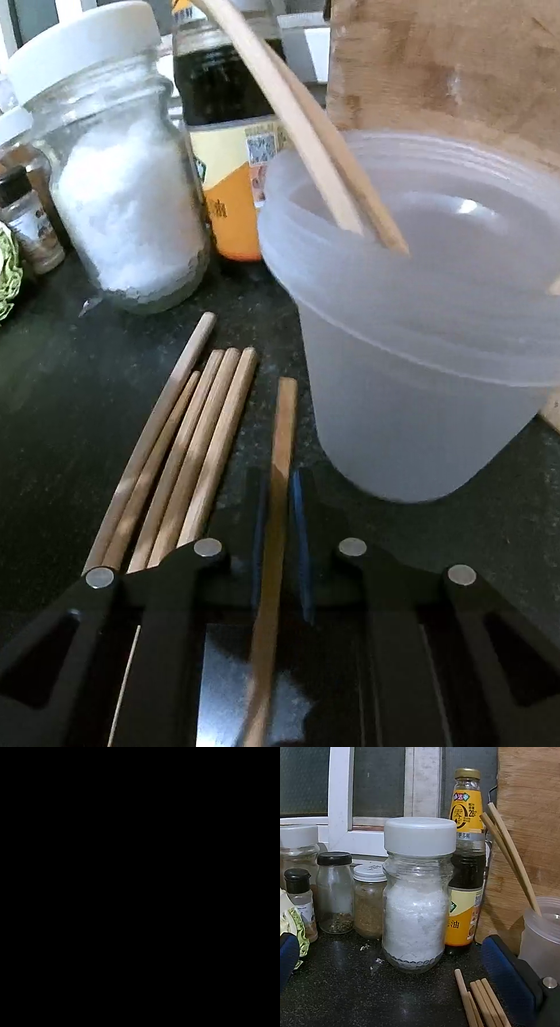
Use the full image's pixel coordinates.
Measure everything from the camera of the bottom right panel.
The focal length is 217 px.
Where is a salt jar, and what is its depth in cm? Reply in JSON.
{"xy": [418, 898], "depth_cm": 21.8}
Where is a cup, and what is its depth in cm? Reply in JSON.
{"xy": [555, 940], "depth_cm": 14.5}
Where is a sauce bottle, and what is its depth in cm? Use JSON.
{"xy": [466, 862], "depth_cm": 24.4}
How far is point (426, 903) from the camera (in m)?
0.218
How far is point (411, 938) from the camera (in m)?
0.223
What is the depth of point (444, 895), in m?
0.229
